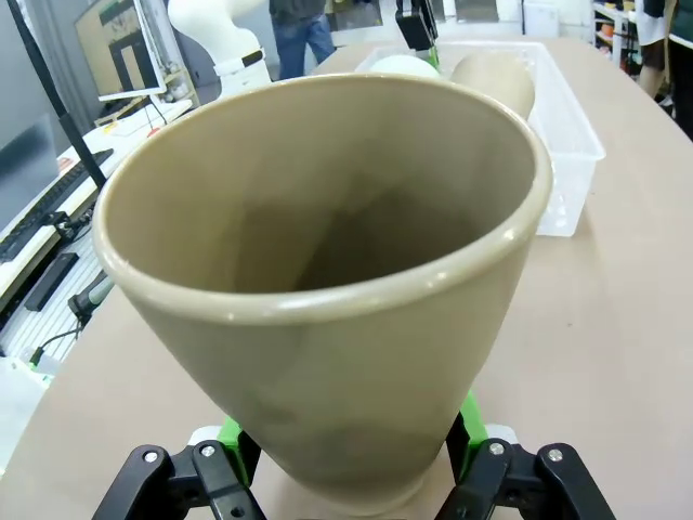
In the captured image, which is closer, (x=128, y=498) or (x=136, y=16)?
(x=128, y=498)

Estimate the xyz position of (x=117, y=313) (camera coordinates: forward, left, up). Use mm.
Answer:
(300, 199, -33)

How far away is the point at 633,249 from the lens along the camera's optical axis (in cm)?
23.4

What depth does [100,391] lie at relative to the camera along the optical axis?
0.793 ft

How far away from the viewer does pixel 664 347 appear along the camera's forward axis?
0.178 metres

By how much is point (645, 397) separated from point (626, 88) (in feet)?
1.695

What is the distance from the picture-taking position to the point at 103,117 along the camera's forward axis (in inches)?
95.93

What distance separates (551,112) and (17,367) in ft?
2.203

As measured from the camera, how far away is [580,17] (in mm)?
2697

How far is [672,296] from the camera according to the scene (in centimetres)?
19.9

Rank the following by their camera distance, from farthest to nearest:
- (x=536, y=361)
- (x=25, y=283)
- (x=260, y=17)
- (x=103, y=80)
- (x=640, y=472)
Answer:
(x=260, y=17), (x=103, y=80), (x=25, y=283), (x=536, y=361), (x=640, y=472)

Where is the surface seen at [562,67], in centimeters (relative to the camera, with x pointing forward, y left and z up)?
(52.1, -35.5, 34.4)

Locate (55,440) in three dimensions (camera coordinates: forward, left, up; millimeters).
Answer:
(215, 215, -122)

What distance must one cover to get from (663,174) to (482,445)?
0.356 meters

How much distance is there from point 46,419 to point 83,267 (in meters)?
0.517

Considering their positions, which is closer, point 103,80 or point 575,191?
point 575,191

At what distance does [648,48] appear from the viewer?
1.370 metres

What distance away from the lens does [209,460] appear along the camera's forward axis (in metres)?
0.094

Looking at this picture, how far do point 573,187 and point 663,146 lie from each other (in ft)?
0.787

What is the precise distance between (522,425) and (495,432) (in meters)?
0.083

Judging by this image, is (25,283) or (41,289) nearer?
(41,289)

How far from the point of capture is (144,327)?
280 mm

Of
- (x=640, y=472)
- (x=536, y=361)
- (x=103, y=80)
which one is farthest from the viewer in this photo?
(x=103, y=80)
